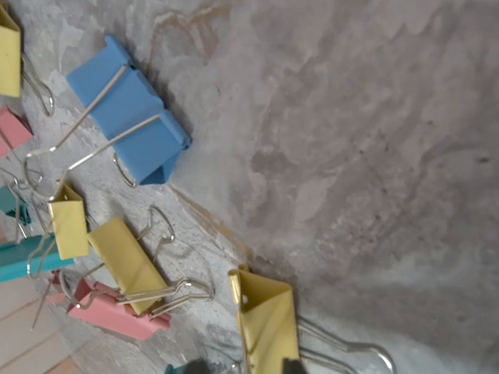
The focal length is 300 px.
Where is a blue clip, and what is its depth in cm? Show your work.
Position in the image: (150, 149)
Edge pixels: (103, 133), (156, 94)
Size in the image = √((156 - 103)² + (133 - 94)²) = 66 px
Physical size ≈ 2.5 cm
Distance = focal length · physical size / size in the image = 300 · 2.5 / 66 = 11.4 cm
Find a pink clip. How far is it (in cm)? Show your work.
Position in the image: (112, 316)
Edge pixels: (75, 295), (165, 330)
Size in the image = √((165 - 75)² + (330 - 295)²) = 97 px
Physical size ≈ 5.2 cm
Distance = focal length · physical size / size in the image = 300 · 5.2 / 97 = 16.1 cm
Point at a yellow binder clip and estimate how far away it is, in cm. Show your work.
Position in the image: (68, 205)
Edge pixels: (62, 185), (75, 257)
Size in the image = √((75 - 62)² + (257 - 185)²) = 73 px
Physical size ≈ 4.9 cm
Distance = focal length · physical size / size in the image = 300 · 4.9 / 73 = 20.1 cm
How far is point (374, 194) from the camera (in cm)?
7.6
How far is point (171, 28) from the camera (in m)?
0.098
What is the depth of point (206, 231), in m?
0.127
